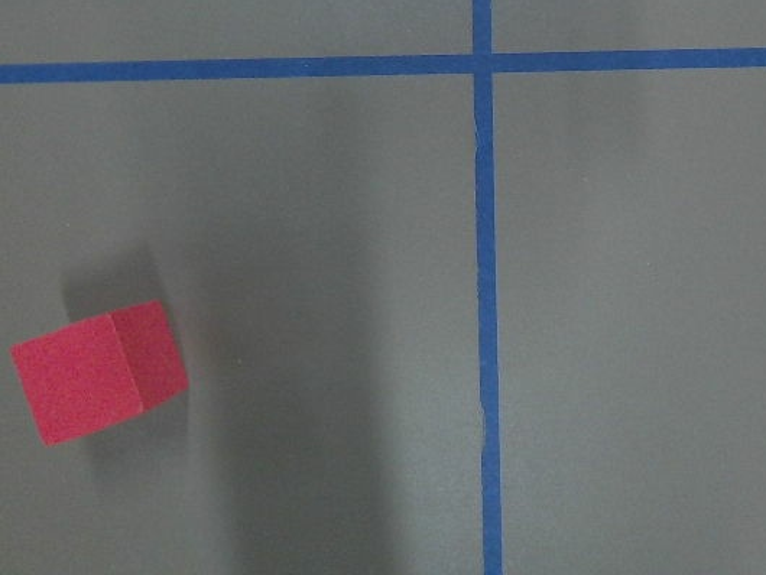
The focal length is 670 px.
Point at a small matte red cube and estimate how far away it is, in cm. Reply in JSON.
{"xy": [110, 366], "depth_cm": 30.6}
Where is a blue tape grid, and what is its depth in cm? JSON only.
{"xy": [483, 62], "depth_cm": 35.5}
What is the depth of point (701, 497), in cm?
36.6
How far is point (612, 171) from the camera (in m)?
0.36
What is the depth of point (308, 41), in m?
0.35
